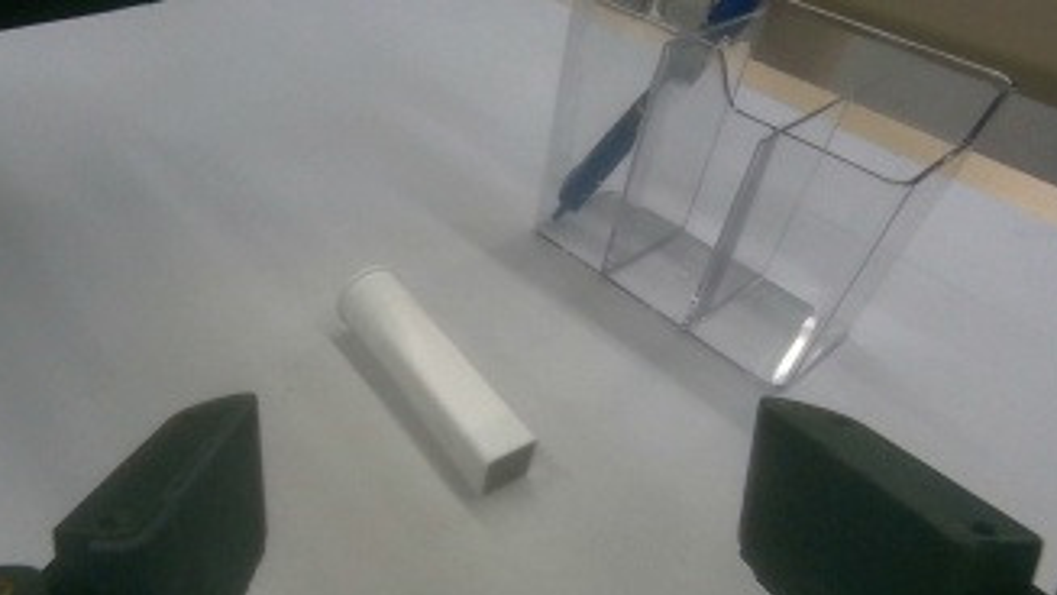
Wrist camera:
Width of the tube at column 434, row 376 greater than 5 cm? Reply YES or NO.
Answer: NO
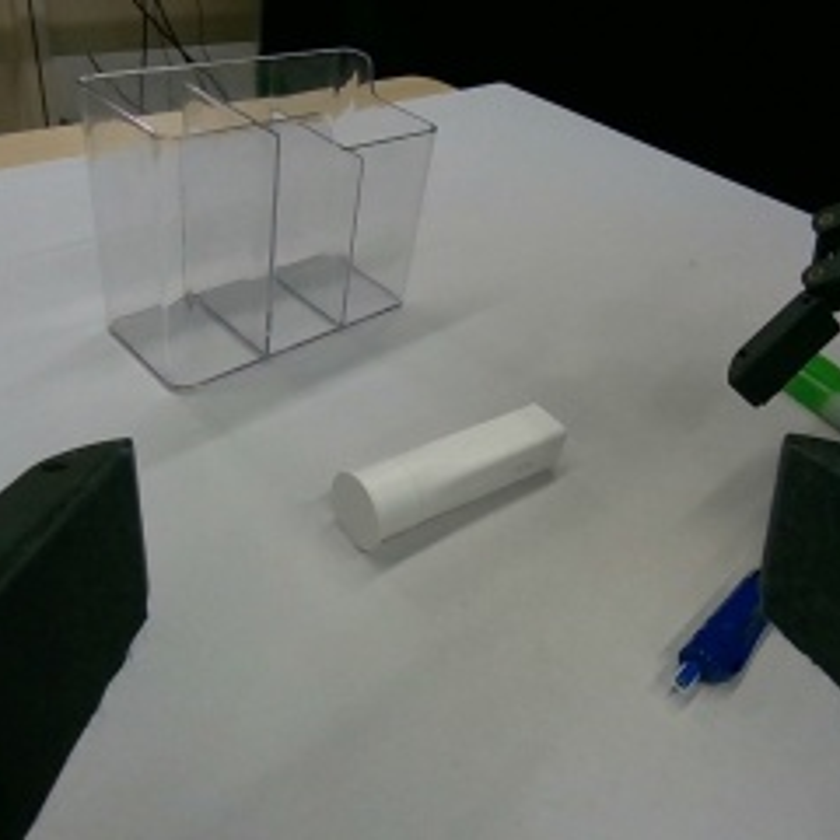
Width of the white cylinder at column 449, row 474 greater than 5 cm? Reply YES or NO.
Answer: NO
